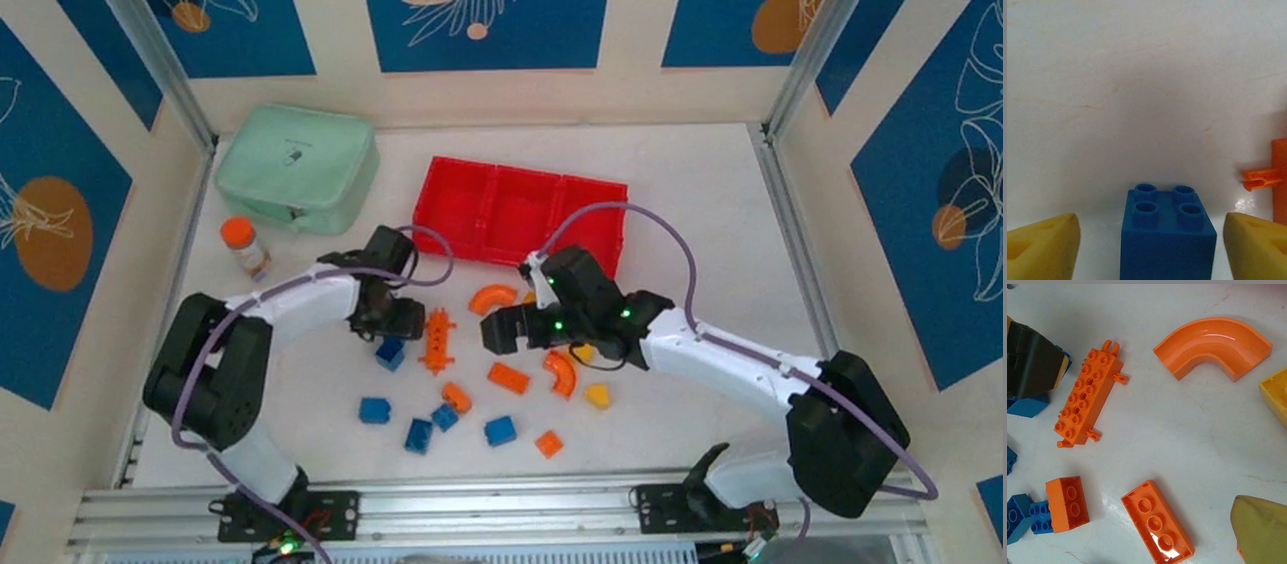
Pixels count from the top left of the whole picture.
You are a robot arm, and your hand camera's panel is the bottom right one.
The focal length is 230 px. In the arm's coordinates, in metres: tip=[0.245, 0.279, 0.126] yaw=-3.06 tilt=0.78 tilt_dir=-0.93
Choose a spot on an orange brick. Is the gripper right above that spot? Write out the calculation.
Orange brick: pixel (1158, 520)
Spot straight below the gripper: (1180, 485)
Error right in the image ≈ -0.017 m
Error up in the image ≈ -0.029 m
Image right, in the arm's axes = (cos(yaw), sin(yaw)) = (cos(-3.06), sin(-3.06)) = (-0.997, -0.082)
Image up, in the arm's axes = (-sin(yaw), cos(yaw)) = (0.082, -0.997)
Move = error right · image right + error up · image up = -0.017 · (-0.997, -0.082) + (-0.029) · (0.082, -0.997) = (0.015, 0.030) m
New position = tip + move = (0.245, 0.279) + (0.015, 0.030) = (0.260, 0.309) m
Length of the move = √(0.015² + 0.030²) = 0.034 m
Lined up (within 0.02 m)? 0.034 ≥ 0.02, so no
